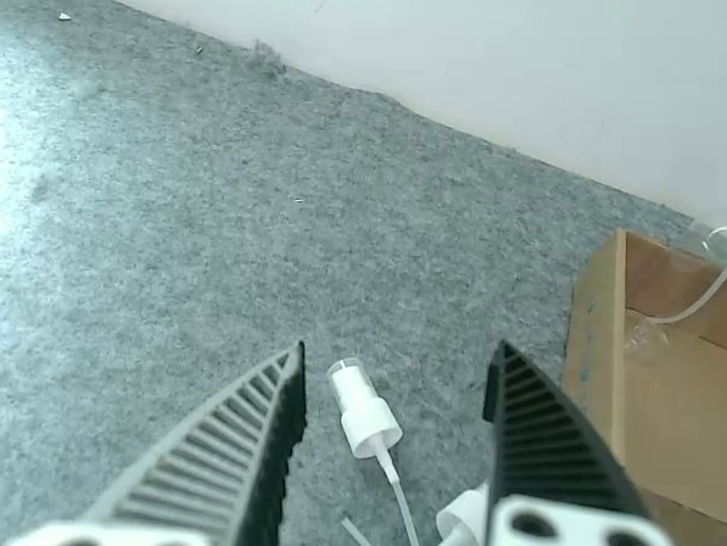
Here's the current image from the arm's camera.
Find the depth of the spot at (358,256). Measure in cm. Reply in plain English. The camera sees the spot at (358,256) at a depth of 39.1 cm.
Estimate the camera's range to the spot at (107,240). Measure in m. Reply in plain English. The z-distance from the camera to the spot at (107,240) is 0.345 m.
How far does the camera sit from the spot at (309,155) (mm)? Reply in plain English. The spot at (309,155) sits 440 mm from the camera.
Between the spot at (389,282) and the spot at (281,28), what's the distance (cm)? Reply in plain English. The distance from the spot at (389,282) to the spot at (281,28) is 28.2 cm.
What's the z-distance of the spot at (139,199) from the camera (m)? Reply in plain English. In this image, the depth of the spot at (139,199) is roughly 0.371 m.
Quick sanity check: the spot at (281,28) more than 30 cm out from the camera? Yes.
